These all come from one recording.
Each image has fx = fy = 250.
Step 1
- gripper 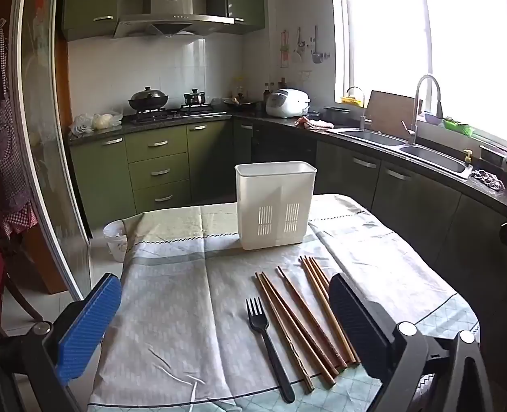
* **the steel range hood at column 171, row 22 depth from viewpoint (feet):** 4.8
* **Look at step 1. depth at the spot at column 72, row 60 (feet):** 4.6
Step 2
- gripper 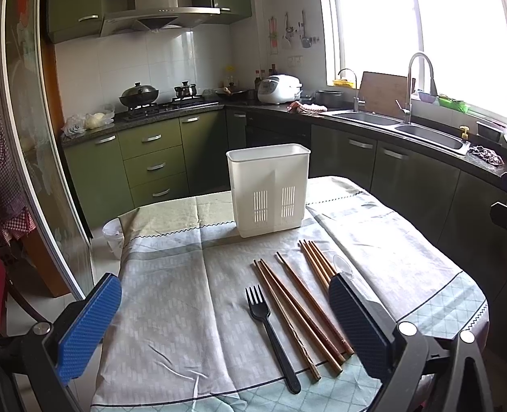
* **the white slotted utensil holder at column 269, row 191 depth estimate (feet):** 1.5
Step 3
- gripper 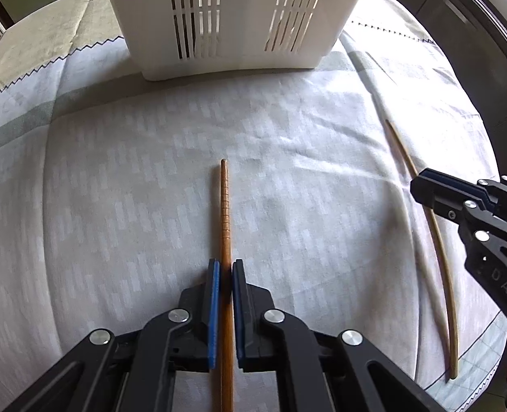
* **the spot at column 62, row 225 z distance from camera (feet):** 0.4
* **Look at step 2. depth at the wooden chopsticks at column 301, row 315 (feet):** 1.0
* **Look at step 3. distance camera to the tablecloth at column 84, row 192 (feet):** 0.4
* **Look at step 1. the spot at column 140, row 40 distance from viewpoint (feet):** 5.5
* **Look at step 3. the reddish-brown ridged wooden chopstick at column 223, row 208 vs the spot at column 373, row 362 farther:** reddish-brown ridged wooden chopstick at column 223, row 208
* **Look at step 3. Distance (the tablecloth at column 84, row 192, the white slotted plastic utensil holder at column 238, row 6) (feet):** 0.4
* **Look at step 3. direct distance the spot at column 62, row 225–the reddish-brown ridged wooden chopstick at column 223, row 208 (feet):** 0.3
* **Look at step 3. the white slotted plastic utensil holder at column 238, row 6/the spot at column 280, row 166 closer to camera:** white slotted plastic utensil holder at column 238, row 6
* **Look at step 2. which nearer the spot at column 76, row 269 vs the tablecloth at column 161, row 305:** tablecloth at column 161, row 305
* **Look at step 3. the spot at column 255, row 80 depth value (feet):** 0.5
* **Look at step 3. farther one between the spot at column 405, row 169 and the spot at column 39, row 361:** spot at column 405, row 169
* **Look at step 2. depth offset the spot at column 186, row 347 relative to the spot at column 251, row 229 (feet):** -0.7
